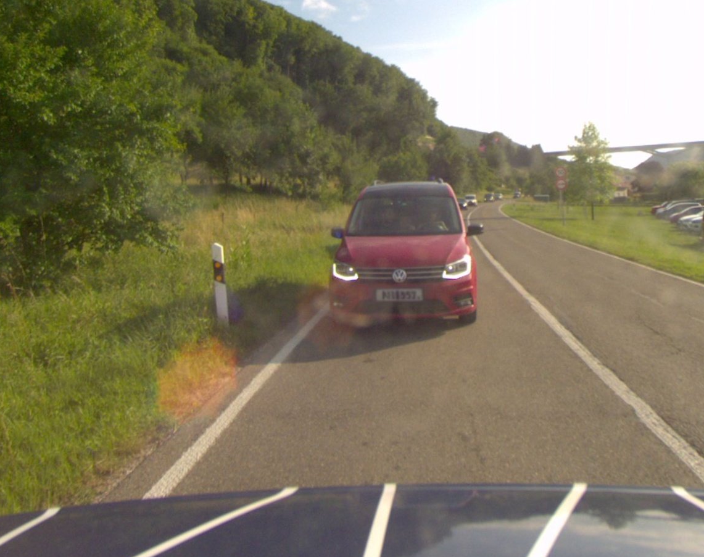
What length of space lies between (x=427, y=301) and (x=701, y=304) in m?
4.68

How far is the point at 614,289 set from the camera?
9526 mm

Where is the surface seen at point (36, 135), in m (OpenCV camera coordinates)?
(-5.37, -2.48, 9.81)

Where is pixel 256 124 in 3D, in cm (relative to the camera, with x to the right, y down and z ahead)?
(-593, -980, 3508)

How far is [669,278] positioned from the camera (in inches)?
425

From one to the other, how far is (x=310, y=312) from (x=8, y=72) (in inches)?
221

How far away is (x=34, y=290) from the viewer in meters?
9.30

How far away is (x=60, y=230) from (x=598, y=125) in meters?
42.0

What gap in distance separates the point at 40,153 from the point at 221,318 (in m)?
4.68

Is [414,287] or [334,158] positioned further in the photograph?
[334,158]

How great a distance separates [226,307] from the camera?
8416mm

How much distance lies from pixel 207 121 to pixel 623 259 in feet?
82.2

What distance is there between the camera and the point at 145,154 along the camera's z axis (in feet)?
31.6

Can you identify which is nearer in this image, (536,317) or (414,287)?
(414,287)

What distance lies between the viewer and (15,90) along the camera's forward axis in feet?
28.0

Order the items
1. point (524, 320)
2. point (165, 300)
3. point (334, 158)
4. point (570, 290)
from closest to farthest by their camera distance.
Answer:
1. point (524, 320)
2. point (165, 300)
3. point (570, 290)
4. point (334, 158)

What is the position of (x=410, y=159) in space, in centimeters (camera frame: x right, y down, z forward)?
(783, -1540, 7095)

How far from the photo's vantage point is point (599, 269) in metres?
12.1

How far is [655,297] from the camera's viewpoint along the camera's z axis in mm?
8714

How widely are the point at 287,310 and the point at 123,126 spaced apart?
4754 mm

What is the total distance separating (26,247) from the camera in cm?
1064

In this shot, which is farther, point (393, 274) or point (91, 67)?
point (91, 67)

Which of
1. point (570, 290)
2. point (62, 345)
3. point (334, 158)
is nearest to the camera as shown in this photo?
point (62, 345)
